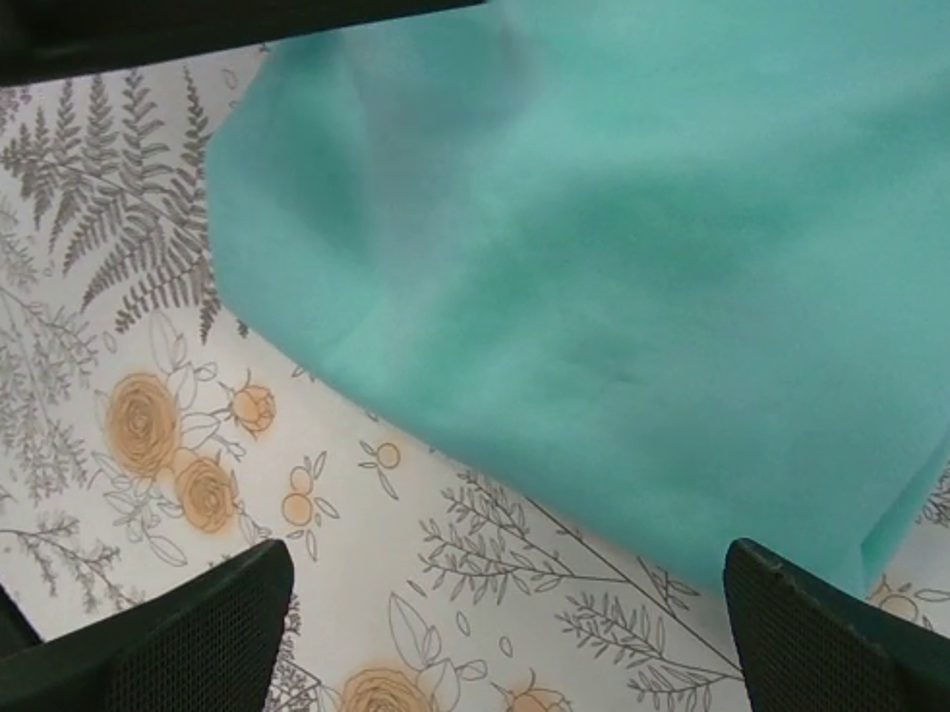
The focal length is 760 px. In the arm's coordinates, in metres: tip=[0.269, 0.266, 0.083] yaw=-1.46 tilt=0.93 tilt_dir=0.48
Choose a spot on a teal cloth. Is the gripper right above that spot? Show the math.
Teal cloth: pixel (691, 258)
Going straight down, the gripper lands at: (587, 531)
Offset right in the picture ≈ 0.028 m
Offset up in the picture ≈ 0.063 m
Picture right, in the arm's axes = (cos(yaw), sin(yaw)) = (cos(-1.46), sin(-1.46)) = (0.111, -0.994)
Picture up, in the arm's axes = (-sin(yaw), cos(yaw)) = (0.994, 0.111)
Move = offset right × picture right + offset up × picture up = 0.028 × (0.111, -0.994) + 0.063 × (0.994, 0.111) = (0.066, -0.021) m
Target = tip + move = (0.269, 0.266) + (0.066, -0.021) = (0.335, 0.245) m
Length of the move = √(0.066² + (-0.021)²) = 0.069 m
Lined up (within 0.02 m)? 0.069 ≥ 0.02, so no
